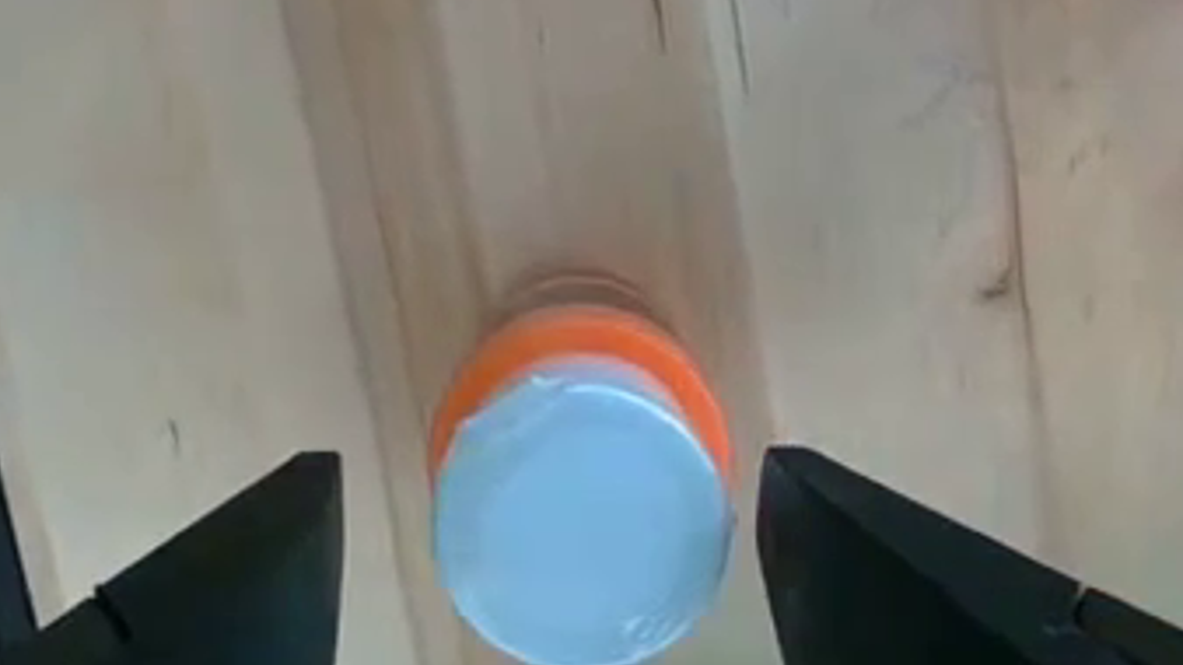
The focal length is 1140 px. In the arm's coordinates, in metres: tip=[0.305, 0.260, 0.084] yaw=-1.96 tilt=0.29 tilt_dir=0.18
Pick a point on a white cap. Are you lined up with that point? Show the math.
White cap: pixel (582, 484)
Spot straight below the gripper: (580, 507)
Error right in the picture ≈ 0.001 m
Error up in the picture ≈ 0.003 m
Picture right, in the arm's axes = (cos(yaw), sin(yaw)) = (cos(-1.96), sin(-1.96)) = (-0.379, -0.925)
Picture up, in the arm's axes = (-sin(yaw), cos(yaw)) = (0.925, -0.379)
Move = error right × picture right + error up × picture up = 0.001 × (-0.379, -0.925) + 0.003 × (0.925, -0.379) = (0.002, -0.002) m
Goal = tip + move = (0.305, 0.260) + (0.002, -0.002) = (0.307, 0.258) m
Distance to move = √(0.002² + (-0.002)²) = 0.003 m
Lined up (within 0.02 m)? 0.003 < 0.02, so yes
